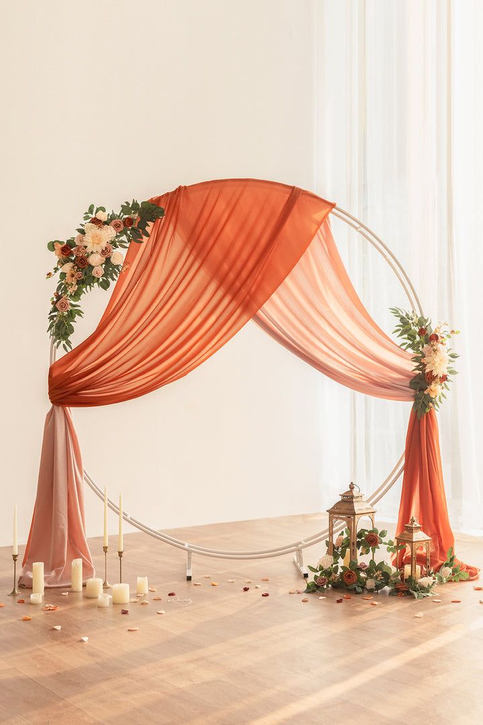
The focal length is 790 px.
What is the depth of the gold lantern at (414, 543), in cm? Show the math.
Edge pixels: (414, 516), (414, 578)
Physical size: about 31.1 cm
Apparent size = 578 - 516 = 62 px
Distance = focal length * physical size / apparent size = 790 * 31.1 / 62 = 396.3 cm
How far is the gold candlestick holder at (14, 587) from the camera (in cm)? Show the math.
Edge pixels: (14, 552), (14, 596)
Physical size: about 22.0 cm
Apparent size = 596 - 552 = 44 px
Distance = focal length * physical size / apparent size = 790 * 22.0 / 44 = 395.0 cm
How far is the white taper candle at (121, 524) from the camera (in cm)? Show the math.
Edge pixels: (120, 495), (120, 553)
Physical size: about 28.6 cm
Apparent size = 553 - 495 = 58 px
Distance = focal length * physical size / apparent size = 790 * 28.6 / 58 = 389.6 cm
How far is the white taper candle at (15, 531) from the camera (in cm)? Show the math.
Edge pixels: (15, 507), (15, 555)
Physical size: about 23.2 cm
Apparent size = 555 - 507 = 48 px
Distance = focal length * physical size / apparent size = 790 * 23.2 / 48 = 381.8 cm
